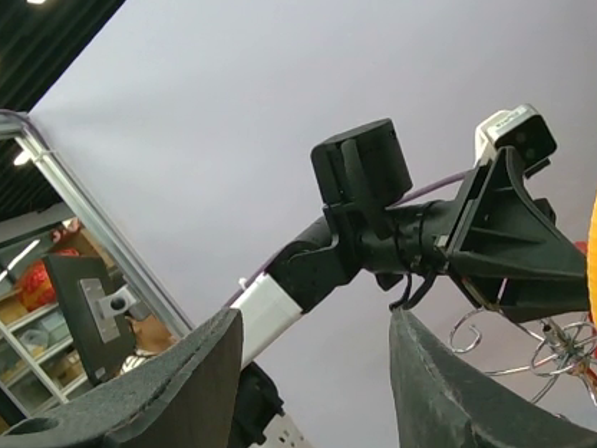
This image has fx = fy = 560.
### For this image, determine the depth of the spot at <332, 249>.
About 457 millimetres

### Work out how far the spot at <391, 104> is from the camera's viewpoint.
About 806 millimetres

### How far would I have to move to get from the spot at <141, 145> to the spot at <184, 105> in a straight line?
About 108 millimetres

### Who's closer to the camera, the spot at <157, 145> or the spot at <546, 69>?
The spot at <546, 69>

### Work out how far the spot at <184, 105> is from the camera's viewpoint.
About 910 millimetres

